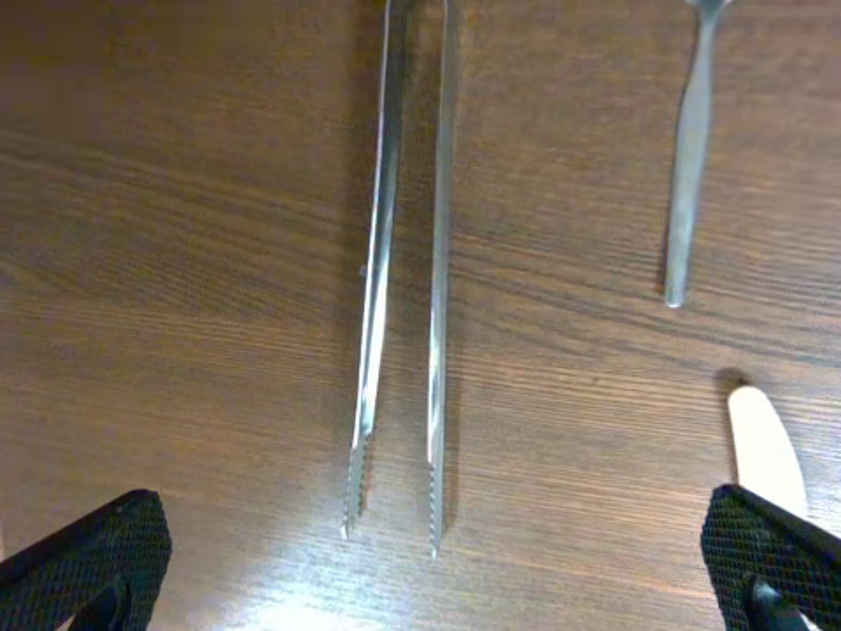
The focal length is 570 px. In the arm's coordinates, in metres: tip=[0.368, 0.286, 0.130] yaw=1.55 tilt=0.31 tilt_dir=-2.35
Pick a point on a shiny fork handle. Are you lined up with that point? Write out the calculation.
Shiny fork handle: at (692, 134)
Going straight down, the gripper lands at: (516, 319)
Error right in the picture ≈ 0.059 m
Error up in the picture ≈ 0.071 m
Picture right, in the arm's axes = (cos(yaw), sin(yaw)) = (cos(1.55), sin(1.55)) = (0.021, 1.000)
Picture up, in the arm's axes = (-sin(yaw), cos(yaw)) = (-1.000, 0.021)
Move = error right * picture right + error up * picture up = 0.059 * (0.021, 1.000) + 0.071 * (-1.000, 0.021) = (-0.070, 0.060) m
New position = tip + move = (0.368, 0.286) + (-0.070, 0.060) = (0.298, 0.346) m
Length of the move = sqrt((-0.070)^2 + 0.060^2) = 0.092 m
Lined up (within 0.02 m)? 0.092 >= 0.02, so no
